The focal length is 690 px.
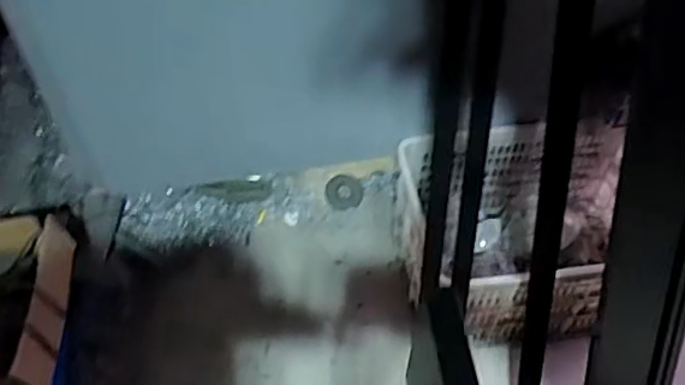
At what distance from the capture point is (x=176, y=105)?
139.8cm

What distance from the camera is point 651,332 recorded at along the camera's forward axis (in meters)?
1.185

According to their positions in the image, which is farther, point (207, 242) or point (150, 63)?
point (207, 242)

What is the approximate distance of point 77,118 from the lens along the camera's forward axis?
139.4cm

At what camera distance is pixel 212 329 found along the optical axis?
140.8cm

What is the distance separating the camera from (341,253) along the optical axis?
1.630m

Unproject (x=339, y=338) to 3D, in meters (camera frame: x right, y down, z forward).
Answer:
(-0.006, 0.305, 1.433)

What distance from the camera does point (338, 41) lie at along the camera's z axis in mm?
1270

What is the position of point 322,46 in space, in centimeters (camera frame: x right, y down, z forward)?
(-3.7, -27.3, 128.4)

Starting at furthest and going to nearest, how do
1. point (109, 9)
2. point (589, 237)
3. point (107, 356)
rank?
point (589, 237) > point (107, 356) > point (109, 9)

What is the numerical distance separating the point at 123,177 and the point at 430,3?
763mm

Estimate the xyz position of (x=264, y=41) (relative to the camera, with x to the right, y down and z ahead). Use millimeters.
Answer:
(-144, -281, 1279)

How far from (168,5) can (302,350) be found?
720 millimetres

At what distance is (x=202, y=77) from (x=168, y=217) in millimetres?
405

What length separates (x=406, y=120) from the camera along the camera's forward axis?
1.440m

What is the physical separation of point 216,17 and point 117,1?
0.176 metres

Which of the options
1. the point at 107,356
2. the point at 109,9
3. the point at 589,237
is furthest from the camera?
the point at 589,237

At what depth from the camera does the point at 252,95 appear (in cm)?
138.3

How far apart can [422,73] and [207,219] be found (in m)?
0.632

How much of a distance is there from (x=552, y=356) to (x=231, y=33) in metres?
0.907

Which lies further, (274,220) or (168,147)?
(274,220)

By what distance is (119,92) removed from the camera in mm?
1364

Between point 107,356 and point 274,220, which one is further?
point 274,220
